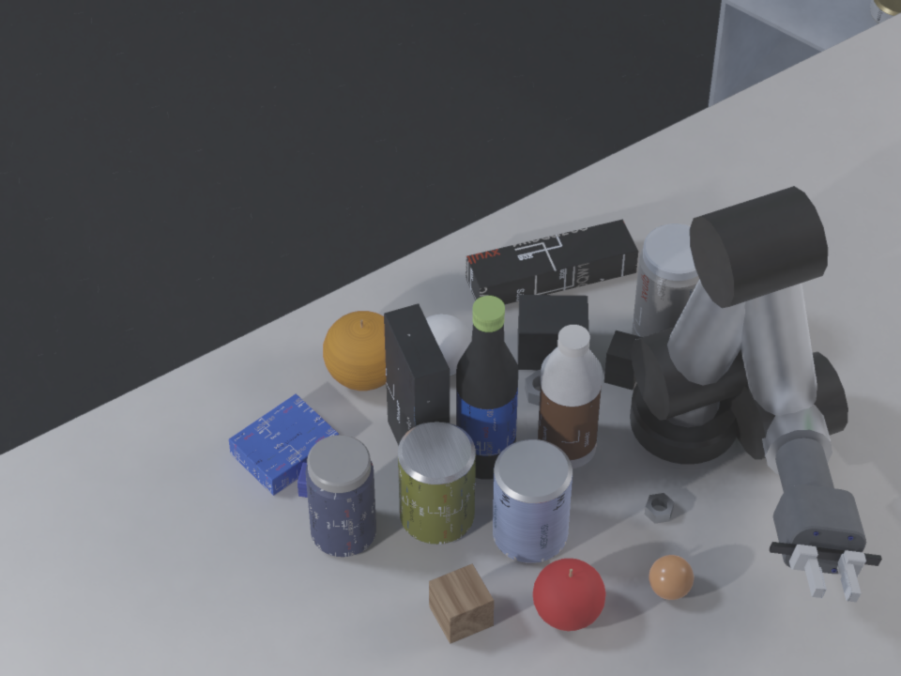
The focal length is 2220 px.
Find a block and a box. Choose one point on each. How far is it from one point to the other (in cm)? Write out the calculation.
Block: pixel (461, 603), depth ≈ 207.6 cm
Box: pixel (414, 372), depth ≈ 208.7 cm
Difference in the image plane ≈ 22.0 cm
Depth difference = 208.7 - 207.6 = 1.1 cm
Distance = sqrt(difference in the image plane^2 + depth difference^2) = sqrt(22.0^2 + 1.1^2) = 22.0 cm
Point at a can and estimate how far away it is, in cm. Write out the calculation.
Position in the image: (436, 483)
Edges: (436, 422), (436, 544)
Size in the image = 544 - 422 = 122 px
True size ≈ 12.4 cm
Depth = focal length * true size / size in the image = 2220 * 12.4 / 122 = 225.6 cm
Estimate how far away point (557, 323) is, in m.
2.271
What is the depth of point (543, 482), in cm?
208.5
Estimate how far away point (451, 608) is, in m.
2.072
